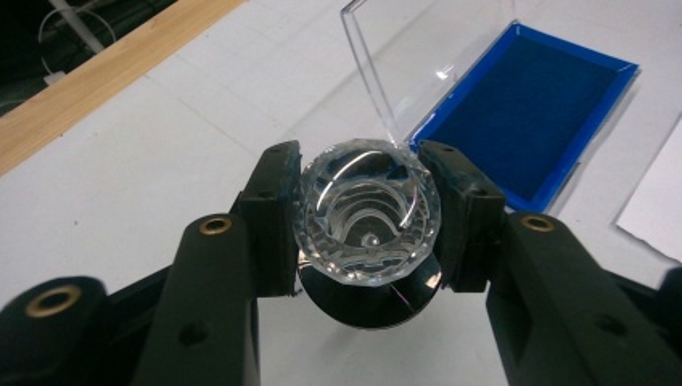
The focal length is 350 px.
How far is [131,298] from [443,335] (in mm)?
145

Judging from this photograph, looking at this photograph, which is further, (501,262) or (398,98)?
(398,98)

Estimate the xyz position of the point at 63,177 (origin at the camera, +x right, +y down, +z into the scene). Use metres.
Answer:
(-0.199, -0.011, 0.248)

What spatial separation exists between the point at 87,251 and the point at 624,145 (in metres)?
0.34

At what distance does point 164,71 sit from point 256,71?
8.2 centimetres

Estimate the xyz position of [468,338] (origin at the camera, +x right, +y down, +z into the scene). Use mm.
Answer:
(62, 70, 168)

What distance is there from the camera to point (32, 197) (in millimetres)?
242

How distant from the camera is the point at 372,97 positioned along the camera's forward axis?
0.25 meters

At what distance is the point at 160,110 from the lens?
0.887 feet

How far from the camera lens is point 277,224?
80 mm

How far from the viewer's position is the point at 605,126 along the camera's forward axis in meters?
0.22

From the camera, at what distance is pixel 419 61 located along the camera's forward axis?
0.26m

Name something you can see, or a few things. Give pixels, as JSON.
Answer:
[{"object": "stamp", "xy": [365, 214]}]

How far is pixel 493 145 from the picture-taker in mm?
203

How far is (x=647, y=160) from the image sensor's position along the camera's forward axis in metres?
0.20

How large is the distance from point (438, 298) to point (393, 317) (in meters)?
0.09

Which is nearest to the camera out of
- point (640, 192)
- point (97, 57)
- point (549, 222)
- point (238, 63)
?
point (549, 222)

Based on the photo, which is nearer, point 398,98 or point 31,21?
point 398,98
